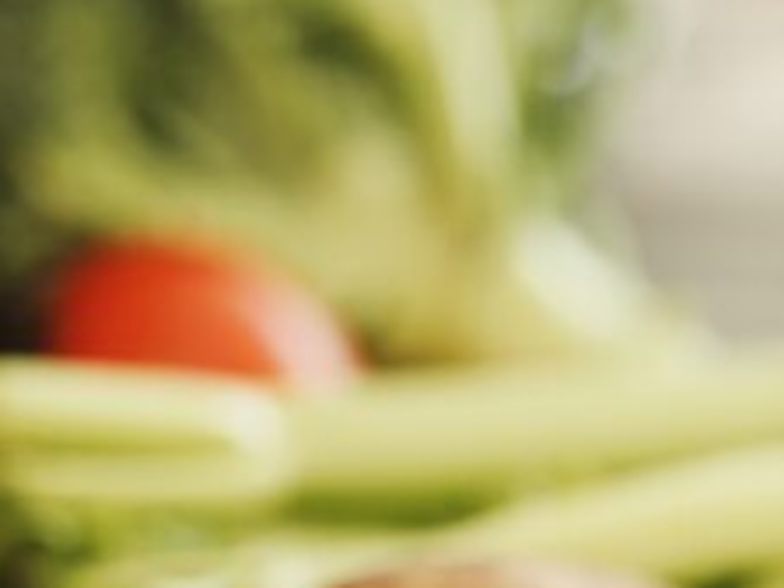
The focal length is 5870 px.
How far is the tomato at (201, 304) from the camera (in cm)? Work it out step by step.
Edge pixels: (48, 310), (351, 346)
Real span ≈ 6.2 cm
Span in pixels = √((351 - 48)² + (346 - 310)²) = 305 px
Distance from the camera = focal length × real span / span in pixels = 5870 × 6.2 / 305 = 119.3 cm
